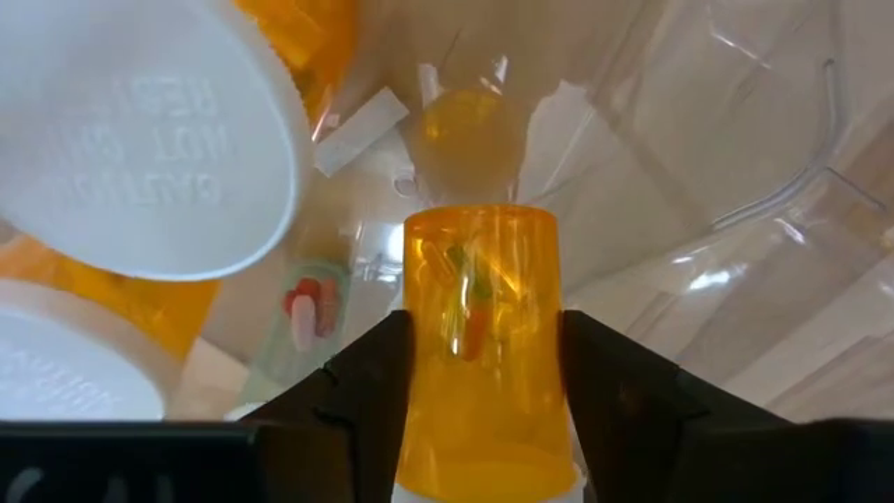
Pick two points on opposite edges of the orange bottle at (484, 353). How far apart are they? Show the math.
True span ≈ 3.1 cm
Opposite edges: (415, 353), (558, 353)
Apparent span = 558 - 415 = 143 px
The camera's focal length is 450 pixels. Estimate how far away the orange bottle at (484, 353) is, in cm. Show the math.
Distance = focal length × true span / apparent span = 450 × 3.1 / 143 = 9.8 cm
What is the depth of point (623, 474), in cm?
7.4
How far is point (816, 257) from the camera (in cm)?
16.1
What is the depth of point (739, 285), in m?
0.169
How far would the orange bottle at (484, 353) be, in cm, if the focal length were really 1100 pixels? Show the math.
Distance = focal length × true span / apparent span = 1100 × 3.1 / 143 = 23.8 cm
